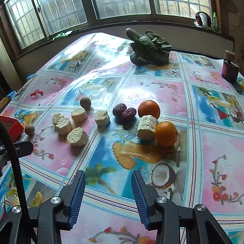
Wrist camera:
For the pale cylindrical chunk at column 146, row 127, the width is 2 centimetres.
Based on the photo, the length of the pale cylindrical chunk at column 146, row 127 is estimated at 4 centimetres.
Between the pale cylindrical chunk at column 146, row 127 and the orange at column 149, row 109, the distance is 3 centimetres.
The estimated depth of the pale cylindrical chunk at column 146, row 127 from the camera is 17 centimetres.
